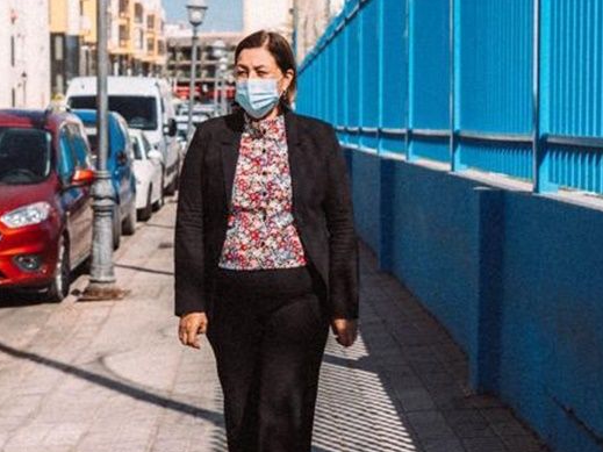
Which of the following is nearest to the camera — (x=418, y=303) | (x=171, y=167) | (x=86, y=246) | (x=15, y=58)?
(x=418, y=303)

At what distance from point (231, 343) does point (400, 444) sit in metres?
2.40

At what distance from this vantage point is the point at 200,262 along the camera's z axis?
184 inches

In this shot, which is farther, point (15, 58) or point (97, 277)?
point (15, 58)

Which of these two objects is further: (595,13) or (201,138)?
(595,13)

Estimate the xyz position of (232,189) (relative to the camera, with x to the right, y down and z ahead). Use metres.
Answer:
(-0.21, -0.11, 4.58)

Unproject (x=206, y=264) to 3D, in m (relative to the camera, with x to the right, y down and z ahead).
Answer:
(-0.30, 0.12, 4.67)

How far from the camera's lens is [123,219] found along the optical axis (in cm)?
1962

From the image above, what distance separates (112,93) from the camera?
92.2ft

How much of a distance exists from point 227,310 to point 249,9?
5521 centimetres

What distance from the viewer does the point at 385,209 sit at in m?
14.5

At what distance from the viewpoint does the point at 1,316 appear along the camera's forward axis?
12.3 m

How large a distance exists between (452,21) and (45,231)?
4.29 meters

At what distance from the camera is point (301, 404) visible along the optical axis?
4.66 m

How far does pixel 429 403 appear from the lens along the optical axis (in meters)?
7.82

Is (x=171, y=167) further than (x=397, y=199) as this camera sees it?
Yes

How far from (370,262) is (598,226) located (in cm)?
1021

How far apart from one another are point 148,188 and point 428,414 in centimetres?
1615

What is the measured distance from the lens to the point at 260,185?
4574 millimetres

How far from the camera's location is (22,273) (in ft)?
40.9

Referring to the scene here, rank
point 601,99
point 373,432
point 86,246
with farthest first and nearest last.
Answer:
point 86,246, point 373,432, point 601,99

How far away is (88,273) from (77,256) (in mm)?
1900

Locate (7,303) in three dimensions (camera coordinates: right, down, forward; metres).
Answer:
(-2.64, 0.70, 13.17)
